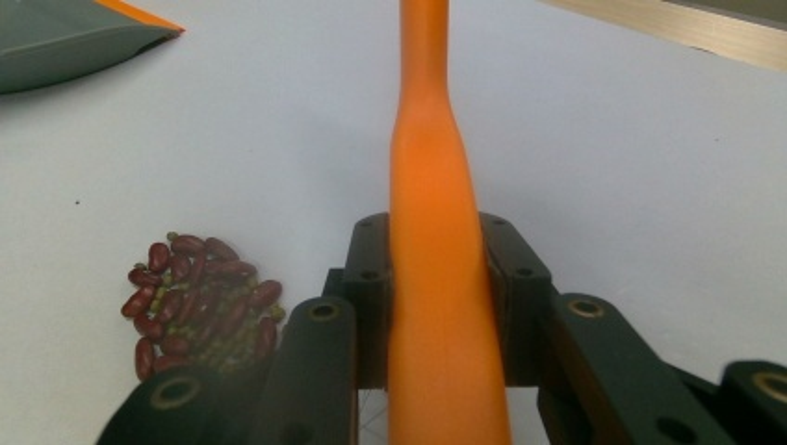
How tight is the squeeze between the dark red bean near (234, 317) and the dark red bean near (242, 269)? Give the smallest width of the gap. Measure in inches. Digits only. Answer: 0.4
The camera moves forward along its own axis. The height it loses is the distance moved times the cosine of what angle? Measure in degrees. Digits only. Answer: 35
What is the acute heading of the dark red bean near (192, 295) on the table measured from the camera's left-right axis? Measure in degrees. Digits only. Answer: 86
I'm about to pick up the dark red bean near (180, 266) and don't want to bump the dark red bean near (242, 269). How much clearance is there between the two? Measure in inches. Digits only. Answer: 0.5
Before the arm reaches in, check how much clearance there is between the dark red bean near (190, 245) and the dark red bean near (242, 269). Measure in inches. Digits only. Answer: 0.5
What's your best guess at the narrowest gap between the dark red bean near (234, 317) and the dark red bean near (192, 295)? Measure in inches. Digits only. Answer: 0.5
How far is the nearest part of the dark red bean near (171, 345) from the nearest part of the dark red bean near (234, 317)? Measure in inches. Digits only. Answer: 0.4
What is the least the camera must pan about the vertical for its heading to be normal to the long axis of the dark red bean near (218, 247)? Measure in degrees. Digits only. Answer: 36
